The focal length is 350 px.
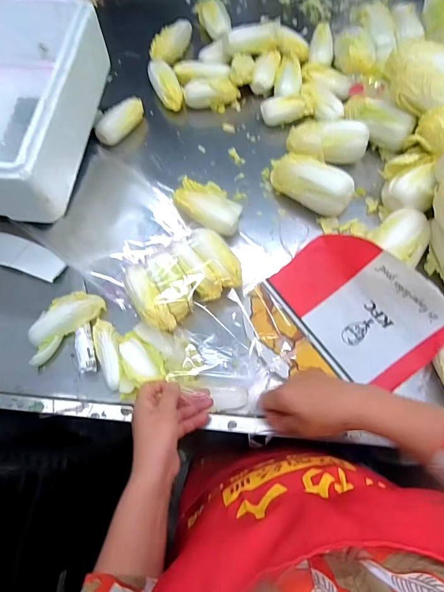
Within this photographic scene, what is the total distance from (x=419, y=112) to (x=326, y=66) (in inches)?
8.78

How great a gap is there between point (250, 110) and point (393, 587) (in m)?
0.781

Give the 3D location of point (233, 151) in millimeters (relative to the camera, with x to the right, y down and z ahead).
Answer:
(22, -287, 695)

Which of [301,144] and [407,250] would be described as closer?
[407,250]

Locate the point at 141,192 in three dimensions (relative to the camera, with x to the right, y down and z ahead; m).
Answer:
(-0.157, -0.201, 0.684)

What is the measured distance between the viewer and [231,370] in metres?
0.533

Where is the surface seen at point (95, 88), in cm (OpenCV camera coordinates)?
(-22.4, -36.9, 62.2)

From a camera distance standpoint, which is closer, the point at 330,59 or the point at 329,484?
the point at 329,484

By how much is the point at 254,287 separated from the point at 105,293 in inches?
9.81

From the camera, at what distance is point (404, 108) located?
0.609 meters

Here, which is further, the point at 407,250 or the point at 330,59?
the point at 330,59

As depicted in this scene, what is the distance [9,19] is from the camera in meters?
0.614

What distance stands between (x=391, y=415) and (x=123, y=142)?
2.273 ft

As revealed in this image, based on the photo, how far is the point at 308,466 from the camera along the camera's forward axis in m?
0.364

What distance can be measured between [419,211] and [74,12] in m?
0.647

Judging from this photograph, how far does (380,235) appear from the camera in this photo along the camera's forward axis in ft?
1.806

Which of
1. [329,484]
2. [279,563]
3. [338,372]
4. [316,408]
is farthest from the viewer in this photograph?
[338,372]

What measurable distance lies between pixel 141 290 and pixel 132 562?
0.338m

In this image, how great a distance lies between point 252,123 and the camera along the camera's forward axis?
2.385 ft

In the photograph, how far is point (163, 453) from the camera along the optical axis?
1.251 ft

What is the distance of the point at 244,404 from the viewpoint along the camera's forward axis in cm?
51.1

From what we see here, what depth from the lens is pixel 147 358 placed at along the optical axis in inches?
21.20

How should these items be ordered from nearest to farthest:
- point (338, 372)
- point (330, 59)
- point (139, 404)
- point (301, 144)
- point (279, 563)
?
point (279, 563)
point (139, 404)
point (338, 372)
point (301, 144)
point (330, 59)
